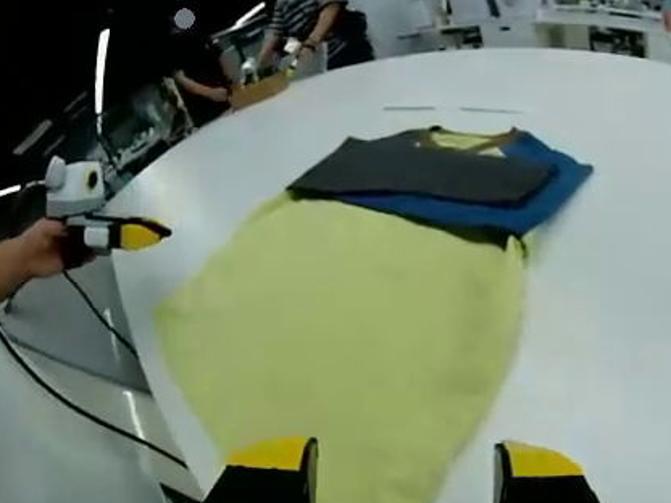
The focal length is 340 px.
So how much further back is the garment @ <444, 178> than the surface at <607, 282>, then? Measure in inches. No need to be exact. Don't use digits. six inches
Where along the depth axis is the surface at <479, 452>, counting from the camera? Measure in inches. No need to be exact. Don't use digits. five inches
Find out if the surface at <123, 141> is farther than 320 inches from the camera
Write 1 for yes and 0 for no. 0
Estimate the true distance between the garment @ <444, 178> and the surface at <607, 282>. Measure in inches. No need to be exact. Don't use digits. eight inches
Does the surface at <379, 45> appear deeper in the image than the surface at <260, 191>? Write 1 for yes and 0 for no. 1
From where this photo was taken, how far away is the surface at <302, 163>? Measure in inches. No need to be exact. Don't use digits. twenty-one inches
How far does the camera sit from the surface at <621, 244>? Measure in inches. No need to be exact. Don't use digits. seven inches
